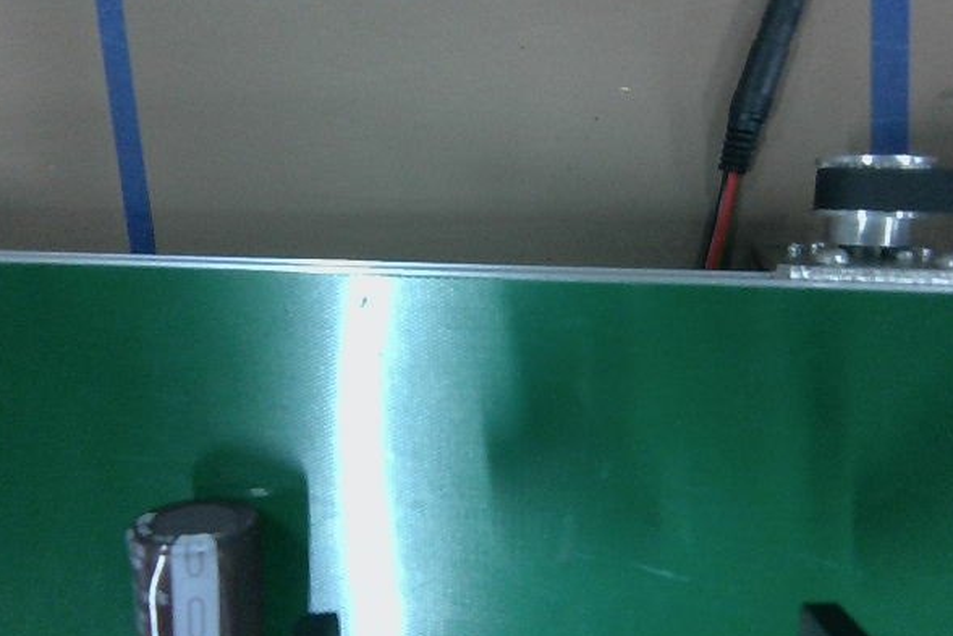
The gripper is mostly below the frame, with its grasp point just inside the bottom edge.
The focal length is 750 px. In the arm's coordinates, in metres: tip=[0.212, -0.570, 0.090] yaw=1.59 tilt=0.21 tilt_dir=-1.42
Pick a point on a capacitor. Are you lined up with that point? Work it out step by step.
Capacitor: at (193, 552)
Where the gripper would land: (575, 586)
Error right in the picture ≈ -0.084 m
Error up in the picture ≈ 0.012 m
Picture right, in the arm's axes = (cos(yaw), sin(yaw)) = (cos(1.59), sin(1.59)) = (-0.019, 1.000)
Picture up, in the arm's axes = (-sin(yaw), cos(yaw)) = (-1.000, -0.019)
Move = error right × picture right + error up × picture up = -0.084 × (-0.019, 1.000) + 0.012 × (-1.000, -0.019) = (-0.010, -0.084) m
New position = tip + move = (0.212, -0.570) + (-0.010, -0.084) = (0.202, -0.654) m
Length of the move = √((-0.010)² + (-0.084)²) = 0.085 m
Lined up (within 0.02 m)? 0.085 ≥ 0.02, so no
